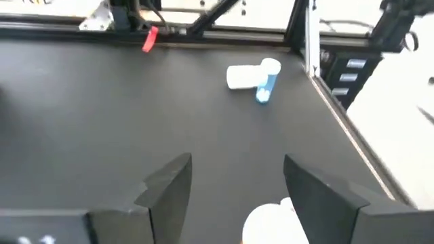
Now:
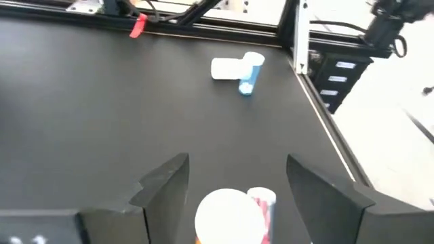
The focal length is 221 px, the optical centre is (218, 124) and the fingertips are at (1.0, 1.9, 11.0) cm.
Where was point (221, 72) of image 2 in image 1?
[236, 81]
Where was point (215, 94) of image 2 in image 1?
[231, 103]
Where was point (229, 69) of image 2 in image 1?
[244, 77]
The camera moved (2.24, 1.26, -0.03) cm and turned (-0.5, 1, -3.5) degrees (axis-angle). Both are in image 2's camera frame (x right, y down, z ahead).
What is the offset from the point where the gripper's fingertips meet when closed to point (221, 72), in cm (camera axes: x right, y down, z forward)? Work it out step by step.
In image 1: (236, 81)
Lens distortion: small
With the camera's turn undone = (236, 81) rotated by (0.5, -1, 3.5) degrees = (235, 80)
Parallax in x = 235 − 221 = 14 px
Pixels from centre = 235 − 218 = 17 px
Depth = (focal length × move right − pixels from centre × move ahead) / parallax = (221 × 2.24 − 17 × (-0.03)) / 14 = (495.04 − (-0.51)) / 14 = 495.55 / 14 = 35.4 cm
Right of the camera ≈ 0.4 cm
Down from the camera ≈ -8.2 cm
From the fingertips = (right, down, depth) − fingertips = (0.4, -8.2, 35.4) − (1.0, 1.9, 11.0) = (-0.6, -10.1, 24.4) cm
Would closing now pinch that exact spot? no
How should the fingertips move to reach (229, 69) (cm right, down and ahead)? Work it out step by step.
In image 1: (244, 77)
Lens distortion: small
With the camera's turn undone = (244, 77) rotated by (0.5, -1, 3.5) degrees = (243, 77)
Parallax in x = 243 − 229 = 14 px
Pixels from centre = 243 − 218 = 25 px
Depth = (focal length × move right − pixels from centre × move ahead) / parallax = (221 × 2.24 − 25 × (-0.03)) / 14 = (495.04 − (-0.75)) / 14 = 495.79 / 14 = 35.4 cm
Right of the camera = (x − centre x) × depth / focal length = (229 − 218) × 35.4 / 221 = 1.8 cm
Down from the camera = (y − centre y) × depth / focal length = (69 − 124) × 35.4 / 221 = -8.8 cm
From the fingertips = (right, down, depth) − fingertips = (1.8, -8.8, 35.4) − (1.0, 1.9, 11.0) = (0.8, -10.7, 24.4) cm
Would closing now pinch that exact spot? no
